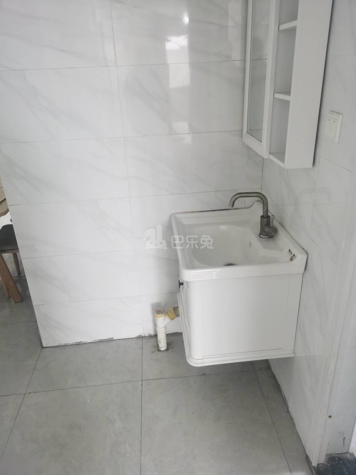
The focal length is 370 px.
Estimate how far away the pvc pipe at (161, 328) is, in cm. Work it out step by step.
Endpoints: (159, 309), (164, 351)
Real size ≈ 23.8 cm
Apparent size = √((164 - 159)² + (351 - 309)²) = 42 px
Depth = focal length × real size / apparent size = 370 × 23.8 / 42 = 209.7 cm
